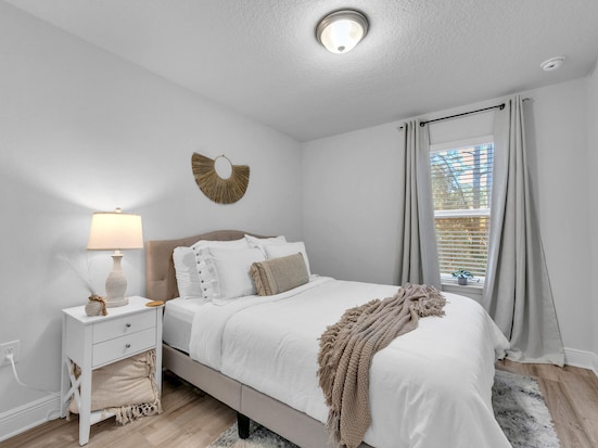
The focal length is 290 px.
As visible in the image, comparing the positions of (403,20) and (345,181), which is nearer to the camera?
(403,20)

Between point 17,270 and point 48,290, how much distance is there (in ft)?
0.65

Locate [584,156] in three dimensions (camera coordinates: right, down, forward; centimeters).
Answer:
(240, -57, 253)

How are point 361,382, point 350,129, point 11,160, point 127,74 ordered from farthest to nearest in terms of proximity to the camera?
point 350,129 → point 127,74 → point 11,160 → point 361,382

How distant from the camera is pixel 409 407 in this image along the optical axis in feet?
3.61

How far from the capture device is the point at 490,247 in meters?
2.82

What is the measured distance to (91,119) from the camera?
1.95 metres

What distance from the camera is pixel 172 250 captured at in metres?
2.34

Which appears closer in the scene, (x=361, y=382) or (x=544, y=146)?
(x=361, y=382)

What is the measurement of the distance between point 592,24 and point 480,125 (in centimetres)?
112

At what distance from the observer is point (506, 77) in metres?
2.49

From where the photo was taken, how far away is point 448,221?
317 centimetres

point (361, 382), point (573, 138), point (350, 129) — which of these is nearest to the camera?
point (361, 382)

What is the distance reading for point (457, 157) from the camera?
312cm

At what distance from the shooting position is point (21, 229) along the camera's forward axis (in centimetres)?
163

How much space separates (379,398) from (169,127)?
2472mm

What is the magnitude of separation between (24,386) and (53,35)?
2172mm

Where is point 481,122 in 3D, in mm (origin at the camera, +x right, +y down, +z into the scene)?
(1822, -1023, 2963)

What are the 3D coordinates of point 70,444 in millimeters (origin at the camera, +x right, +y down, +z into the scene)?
(-1250, 1200, 1512)

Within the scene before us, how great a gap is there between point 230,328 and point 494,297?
2.51 metres

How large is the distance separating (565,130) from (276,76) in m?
2.56

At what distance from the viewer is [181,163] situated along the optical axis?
254 cm
